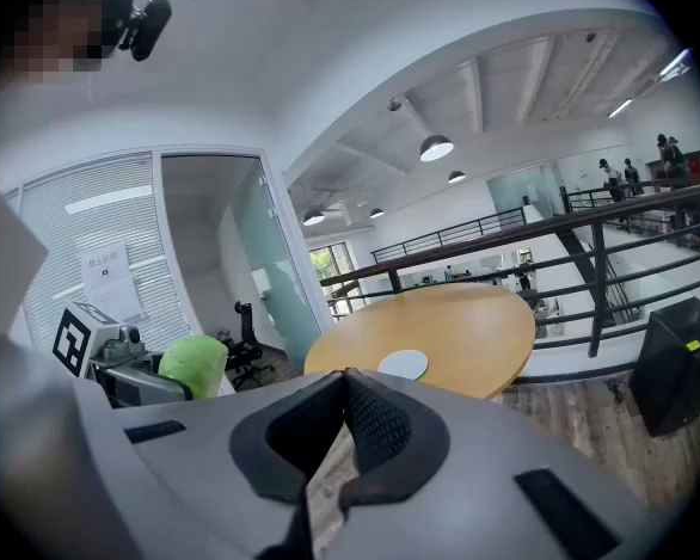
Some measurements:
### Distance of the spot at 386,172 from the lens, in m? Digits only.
5.58

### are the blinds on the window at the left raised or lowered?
the blinds are lowered.

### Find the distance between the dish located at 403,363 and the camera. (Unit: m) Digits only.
0.52

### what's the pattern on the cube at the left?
black and white square marker

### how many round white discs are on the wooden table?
there is one white disc on the table.

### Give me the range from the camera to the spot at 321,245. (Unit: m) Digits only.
6.38

